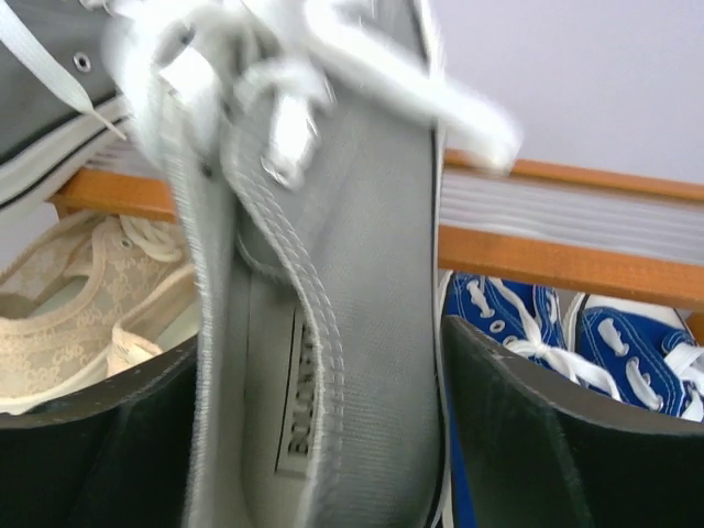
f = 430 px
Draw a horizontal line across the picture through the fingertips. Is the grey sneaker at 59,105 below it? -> no
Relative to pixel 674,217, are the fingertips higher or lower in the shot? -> lower
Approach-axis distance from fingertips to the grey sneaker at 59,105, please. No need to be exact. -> 10cm
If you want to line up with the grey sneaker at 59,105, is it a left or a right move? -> left
